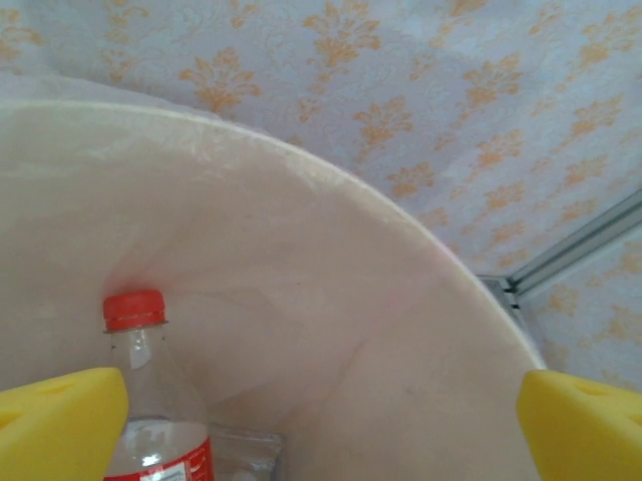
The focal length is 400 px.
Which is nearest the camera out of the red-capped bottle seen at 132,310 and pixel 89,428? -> It's pixel 89,428.
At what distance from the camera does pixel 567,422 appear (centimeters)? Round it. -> Estimated at 8 cm.
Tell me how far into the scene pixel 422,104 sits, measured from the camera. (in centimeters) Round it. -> Pixel 422,104 sits about 34 cm away.
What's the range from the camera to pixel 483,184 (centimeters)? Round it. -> It's about 45 cm away.
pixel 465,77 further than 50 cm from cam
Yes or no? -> No
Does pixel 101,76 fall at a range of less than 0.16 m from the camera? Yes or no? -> No
